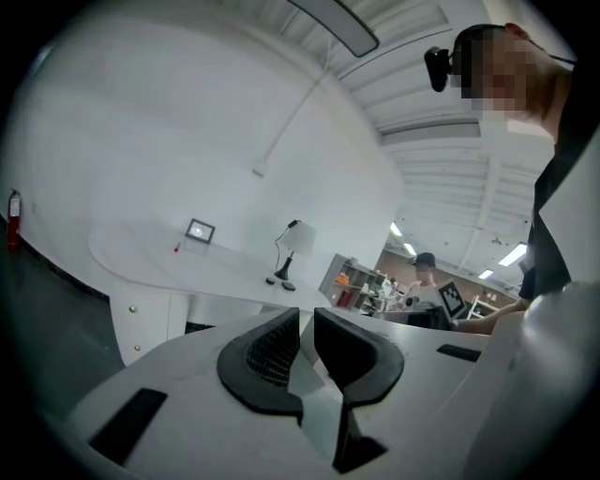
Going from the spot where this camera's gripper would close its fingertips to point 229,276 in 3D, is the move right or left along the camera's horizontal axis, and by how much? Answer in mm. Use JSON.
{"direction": "left", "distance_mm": 335}

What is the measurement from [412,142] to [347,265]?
5.234 ft

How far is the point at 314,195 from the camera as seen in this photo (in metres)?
1.167

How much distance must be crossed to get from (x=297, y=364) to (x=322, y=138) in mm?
2005

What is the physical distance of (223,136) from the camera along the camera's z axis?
0.715 metres

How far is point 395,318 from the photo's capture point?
0.162 m

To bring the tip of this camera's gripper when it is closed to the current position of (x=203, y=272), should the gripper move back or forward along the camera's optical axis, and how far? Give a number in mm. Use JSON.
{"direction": "forward", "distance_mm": 384}

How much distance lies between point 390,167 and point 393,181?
215mm

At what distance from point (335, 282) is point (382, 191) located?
1340 millimetres

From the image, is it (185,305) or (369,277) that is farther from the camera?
(369,277)

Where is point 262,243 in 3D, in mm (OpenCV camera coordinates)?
(-295, 26, 1027)

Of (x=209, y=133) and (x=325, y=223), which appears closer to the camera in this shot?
(x=209, y=133)

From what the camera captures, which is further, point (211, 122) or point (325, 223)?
point (325, 223)

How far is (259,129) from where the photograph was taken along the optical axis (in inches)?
31.97

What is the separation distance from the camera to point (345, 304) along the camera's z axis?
5.710 ft

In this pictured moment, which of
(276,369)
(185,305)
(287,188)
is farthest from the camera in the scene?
(287,188)

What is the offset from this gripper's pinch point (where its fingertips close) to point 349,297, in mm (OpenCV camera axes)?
(607, 714, 1640)

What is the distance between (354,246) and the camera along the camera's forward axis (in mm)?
1618

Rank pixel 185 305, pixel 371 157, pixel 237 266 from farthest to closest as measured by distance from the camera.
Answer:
pixel 371 157 → pixel 237 266 → pixel 185 305

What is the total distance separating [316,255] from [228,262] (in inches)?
32.11

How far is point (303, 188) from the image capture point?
1098 mm

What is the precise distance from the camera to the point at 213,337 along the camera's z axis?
6.2 cm

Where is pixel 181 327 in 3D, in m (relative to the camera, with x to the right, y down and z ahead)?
(-0.611, 0.444, 0.515)

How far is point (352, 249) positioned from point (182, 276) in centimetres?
158.7

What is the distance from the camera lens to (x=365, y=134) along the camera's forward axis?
1.313 m

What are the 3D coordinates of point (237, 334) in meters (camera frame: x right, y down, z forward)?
(-0.037, 0.054, 0.067)

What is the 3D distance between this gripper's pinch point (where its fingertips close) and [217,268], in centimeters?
62.7
